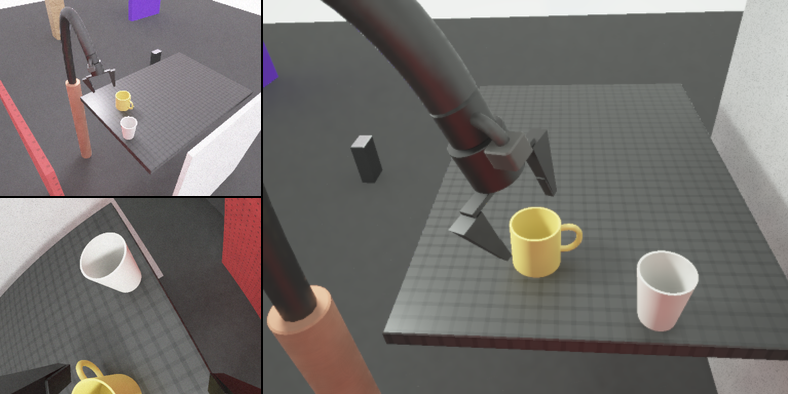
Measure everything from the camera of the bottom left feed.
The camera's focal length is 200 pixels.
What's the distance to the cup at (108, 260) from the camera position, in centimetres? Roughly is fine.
34
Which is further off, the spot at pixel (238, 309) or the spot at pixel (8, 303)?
spot at pixel (238, 309)
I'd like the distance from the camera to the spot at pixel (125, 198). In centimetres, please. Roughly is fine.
151
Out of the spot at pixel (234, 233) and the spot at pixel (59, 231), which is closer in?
spot at pixel (59, 231)
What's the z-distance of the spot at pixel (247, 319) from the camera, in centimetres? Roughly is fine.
91
